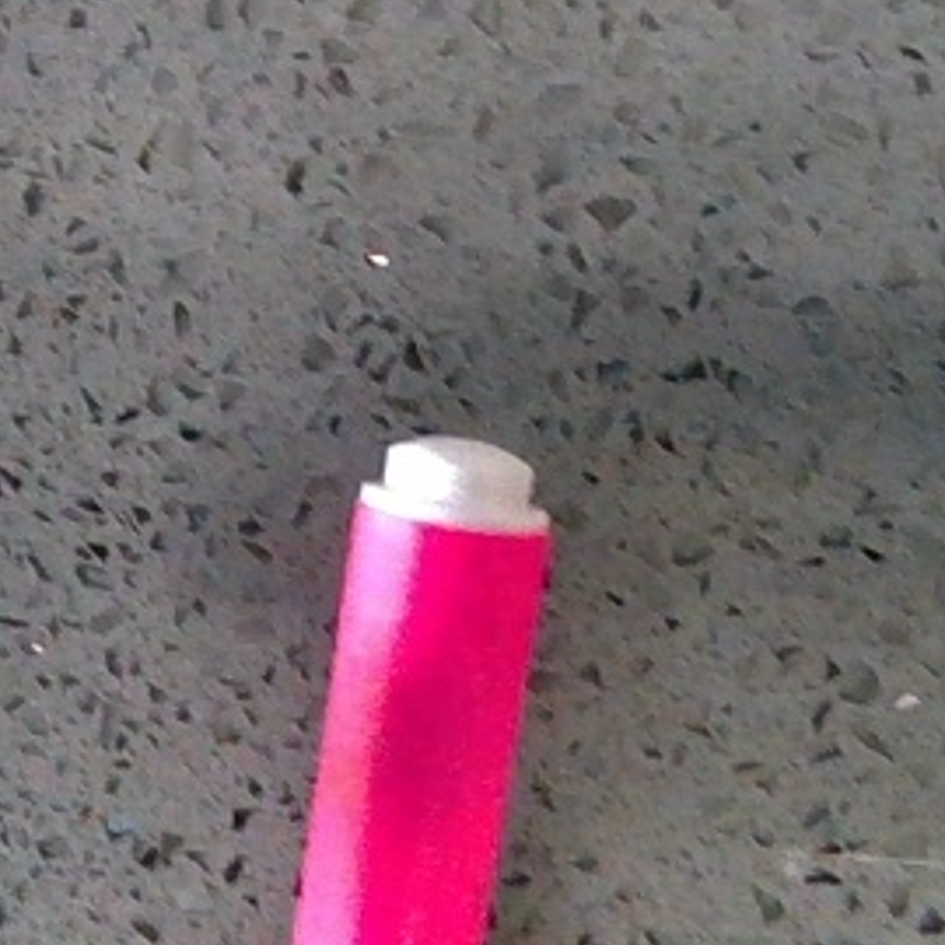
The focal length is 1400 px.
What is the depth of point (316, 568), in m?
0.121
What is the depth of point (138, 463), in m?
0.123
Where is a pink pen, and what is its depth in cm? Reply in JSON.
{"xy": [446, 540], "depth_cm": 10.7}
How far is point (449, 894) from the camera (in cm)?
11.0
